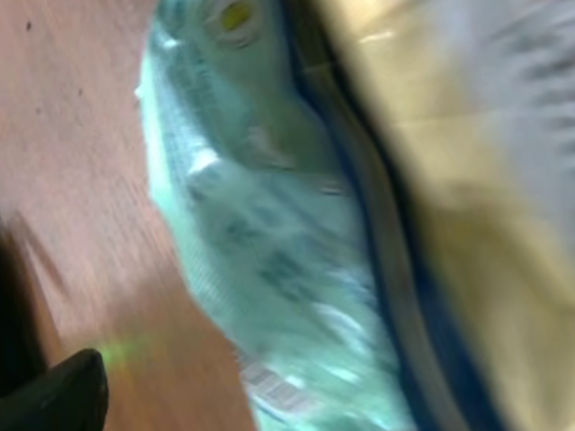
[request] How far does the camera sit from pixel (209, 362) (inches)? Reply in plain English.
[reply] 6.6 inches.
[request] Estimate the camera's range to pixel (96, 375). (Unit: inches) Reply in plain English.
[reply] Its depth is about 3.6 inches.
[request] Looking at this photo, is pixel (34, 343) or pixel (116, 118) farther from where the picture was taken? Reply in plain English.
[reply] The farther one is pixel (34, 343).
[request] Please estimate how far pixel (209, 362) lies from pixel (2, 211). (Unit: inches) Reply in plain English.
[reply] Estimated: 7.4 inches.
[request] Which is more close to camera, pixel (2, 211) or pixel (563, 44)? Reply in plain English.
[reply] That's pixel (563, 44).
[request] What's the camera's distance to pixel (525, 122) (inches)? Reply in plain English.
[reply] I'd estimate 3.8 inches.
